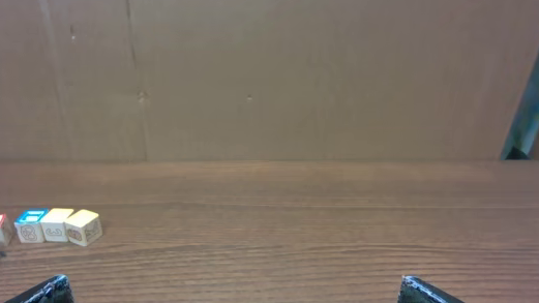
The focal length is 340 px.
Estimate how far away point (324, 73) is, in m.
0.561
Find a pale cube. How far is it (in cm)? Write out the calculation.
Position in the image: (27, 223)
Opposite edges: (31, 209), (31, 242)
Apparent size = 242 - 209 = 33 px
Real size ~ 4.1 cm
Depth = focal length * real size / apparent size = 340 * 4.1 / 33 = 42.2 cm
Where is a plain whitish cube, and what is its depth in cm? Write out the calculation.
Position in the image: (83, 225)
Opposite edges: (79, 211), (87, 245)
Apparent size = sqrt((87 - 79)**2 + (245 - 211)**2) = 35 px
Real size ~ 4.4 cm
Depth = focal length * real size / apparent size = 340 * 4.4 / 35 = 42.7 cm
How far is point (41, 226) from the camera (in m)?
0.410
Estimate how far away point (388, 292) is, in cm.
33.6
